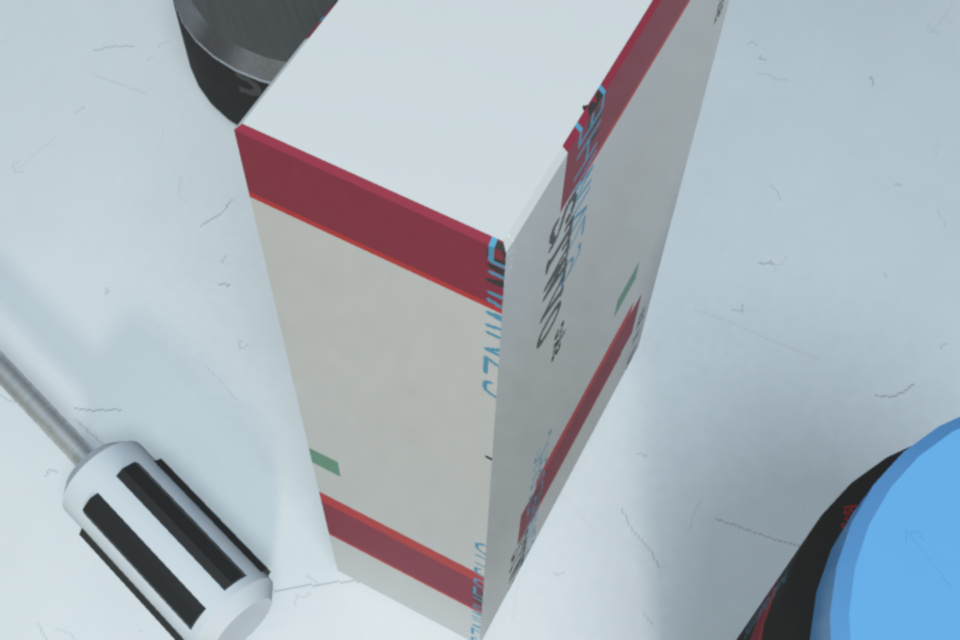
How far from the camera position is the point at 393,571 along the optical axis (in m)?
0.275

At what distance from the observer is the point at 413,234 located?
6.09 inches

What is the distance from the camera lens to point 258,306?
0.332m

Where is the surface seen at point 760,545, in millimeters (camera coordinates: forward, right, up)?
(303, 65, -53)

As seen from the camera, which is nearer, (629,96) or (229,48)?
(629,96)

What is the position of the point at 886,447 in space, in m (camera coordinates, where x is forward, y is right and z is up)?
(0.316, 0.099, -0.031)

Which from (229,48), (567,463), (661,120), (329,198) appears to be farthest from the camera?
(229,48)

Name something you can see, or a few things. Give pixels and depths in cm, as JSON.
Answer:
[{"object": "screwdriver", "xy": [153, 530], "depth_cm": 27.8}]

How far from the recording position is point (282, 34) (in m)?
0.331

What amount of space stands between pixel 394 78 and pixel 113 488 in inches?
6.15

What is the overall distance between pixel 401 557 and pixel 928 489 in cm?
11.8

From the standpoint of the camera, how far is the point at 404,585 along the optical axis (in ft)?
0.917

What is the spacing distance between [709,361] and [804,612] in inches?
5.63

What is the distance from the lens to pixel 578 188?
17.0 centimetres

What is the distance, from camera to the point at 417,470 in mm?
219

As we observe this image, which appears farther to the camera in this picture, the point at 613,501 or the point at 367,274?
the point at 613,501

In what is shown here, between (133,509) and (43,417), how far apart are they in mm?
37

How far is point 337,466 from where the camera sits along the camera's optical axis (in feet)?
0.779
